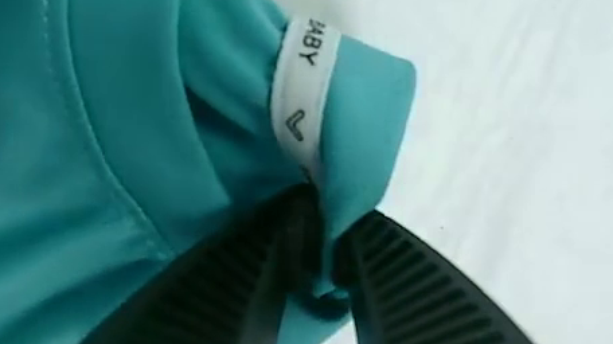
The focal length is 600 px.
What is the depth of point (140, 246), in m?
0.131
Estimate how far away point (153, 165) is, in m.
0.126
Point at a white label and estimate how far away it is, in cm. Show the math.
Pixel: (303, 94)
Edges: (292, 156), (312, 19)
Size in pixels = sqrt((312 - 292)^2 + (156 - 19)^2) = 138 px
Real size: about 2.9 cm
Distance = focal length * real size / size in pixels = 600 * 2.9 / 138 = 12.6 cm
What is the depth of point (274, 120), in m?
0.124
